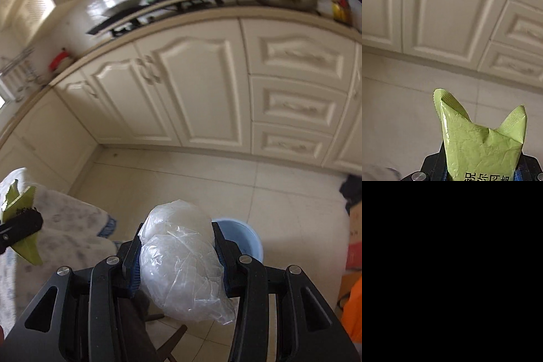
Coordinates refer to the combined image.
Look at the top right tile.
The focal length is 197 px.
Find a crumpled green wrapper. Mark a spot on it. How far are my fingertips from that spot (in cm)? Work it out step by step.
Where the fingertips would meet: at (479, 143), depth ≈ 13.1 cm
Crumpled green wrapper: at (482, 148), depth ≈ 8.6 cm
Ahead = object depth − fingertip depth = 8.6 − 13.1 = -4.5 cm
Right of the fingertips ≈ 0.1 cm
Down from the fingertips ≈ -1.0 cm
Distance = √(ahead² + right² + down²) = √((-4.5)² + 0.1² + (-1.0)²) = 4.6 cm
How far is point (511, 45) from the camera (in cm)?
83.0
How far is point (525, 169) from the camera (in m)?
0.084
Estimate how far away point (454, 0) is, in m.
0.672
